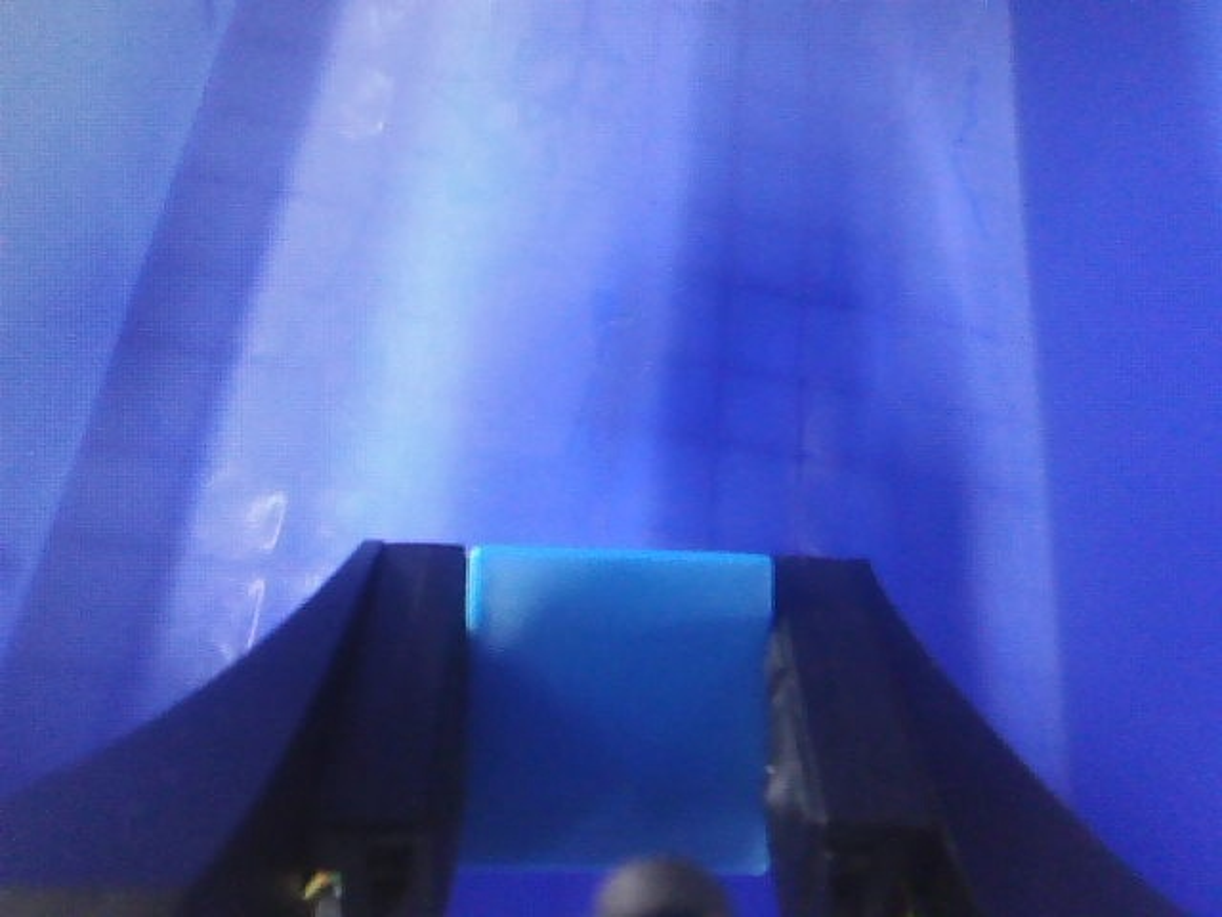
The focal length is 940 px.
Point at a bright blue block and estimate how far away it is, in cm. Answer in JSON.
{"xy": [621, 744], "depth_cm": 9.9}
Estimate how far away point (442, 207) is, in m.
0.332
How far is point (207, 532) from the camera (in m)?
0.276
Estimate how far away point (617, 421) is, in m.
0.315
